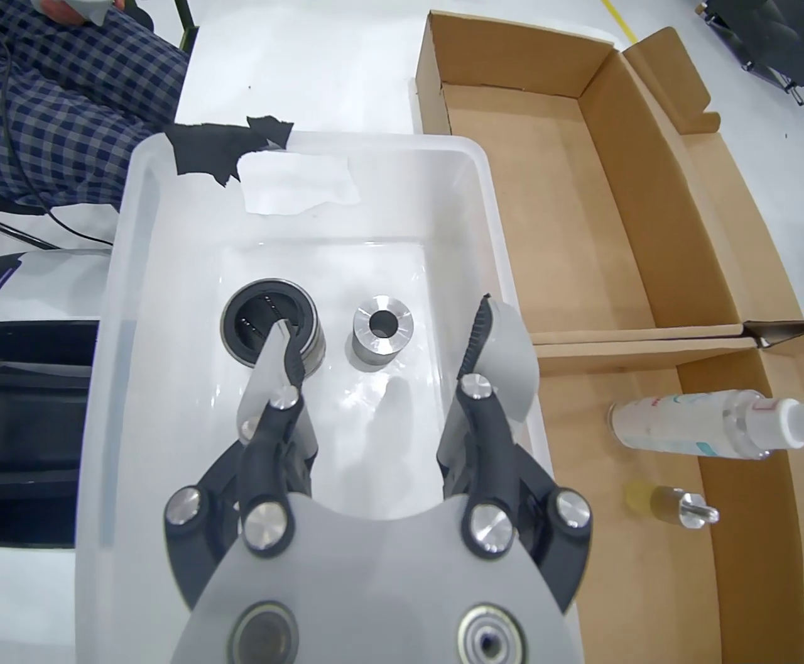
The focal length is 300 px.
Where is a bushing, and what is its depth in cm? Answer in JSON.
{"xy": [374, 356], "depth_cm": 19.7}
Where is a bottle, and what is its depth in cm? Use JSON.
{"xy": [692, 426], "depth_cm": 17.1}
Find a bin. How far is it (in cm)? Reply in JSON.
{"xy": [121, 263], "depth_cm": 13.7}
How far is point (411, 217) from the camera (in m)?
0.239
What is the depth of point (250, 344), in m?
0.173
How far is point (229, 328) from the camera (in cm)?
16.0
